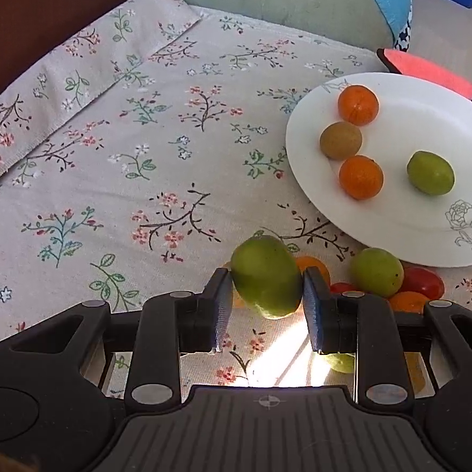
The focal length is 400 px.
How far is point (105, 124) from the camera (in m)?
0.30
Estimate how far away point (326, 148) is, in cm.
28.4
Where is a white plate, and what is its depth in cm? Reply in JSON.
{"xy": [471, 225], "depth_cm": 25.7}
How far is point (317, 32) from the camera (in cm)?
44.7
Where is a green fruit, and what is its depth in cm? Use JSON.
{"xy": [265, 274], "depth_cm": 14.6}
